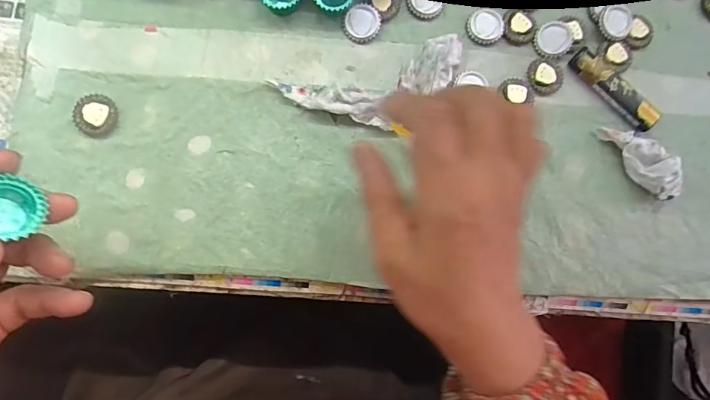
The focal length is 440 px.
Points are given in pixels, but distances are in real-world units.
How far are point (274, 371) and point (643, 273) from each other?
30.8cm

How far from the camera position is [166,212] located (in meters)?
0.300

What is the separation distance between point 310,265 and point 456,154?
0.142 meters

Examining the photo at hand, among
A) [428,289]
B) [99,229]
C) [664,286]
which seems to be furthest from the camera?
[664,286]

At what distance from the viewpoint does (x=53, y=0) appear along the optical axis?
12.40 inches

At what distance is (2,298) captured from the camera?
0.767 ft

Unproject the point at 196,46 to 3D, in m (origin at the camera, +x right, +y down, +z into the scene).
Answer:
(-0.117, -0.113, 0.321)

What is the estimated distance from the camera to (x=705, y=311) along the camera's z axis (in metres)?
0.331

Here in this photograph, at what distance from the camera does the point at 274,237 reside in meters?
0.305

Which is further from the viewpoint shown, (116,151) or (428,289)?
(116,151)

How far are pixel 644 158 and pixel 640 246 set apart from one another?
0.215ft

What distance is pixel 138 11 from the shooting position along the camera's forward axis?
0.320 meters

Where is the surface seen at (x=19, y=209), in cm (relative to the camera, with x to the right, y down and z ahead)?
(-16.6, 0.4, 21.4)

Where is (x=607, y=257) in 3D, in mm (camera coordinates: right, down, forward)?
(186, 42, 323)

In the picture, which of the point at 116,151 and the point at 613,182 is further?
the point at 613,182

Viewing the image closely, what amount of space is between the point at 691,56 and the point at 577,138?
0.125 meters

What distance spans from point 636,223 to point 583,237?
0.044 meters

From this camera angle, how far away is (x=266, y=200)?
309mm

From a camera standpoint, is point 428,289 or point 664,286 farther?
point 664,286

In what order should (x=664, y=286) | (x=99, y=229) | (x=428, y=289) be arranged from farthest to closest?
1. (x=664, y=286)
2. (x=99, y=229)
3. (x=428, y=289)

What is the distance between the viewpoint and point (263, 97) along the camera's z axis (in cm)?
32.0

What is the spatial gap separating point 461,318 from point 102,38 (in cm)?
31.2

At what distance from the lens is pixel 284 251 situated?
0.997ft
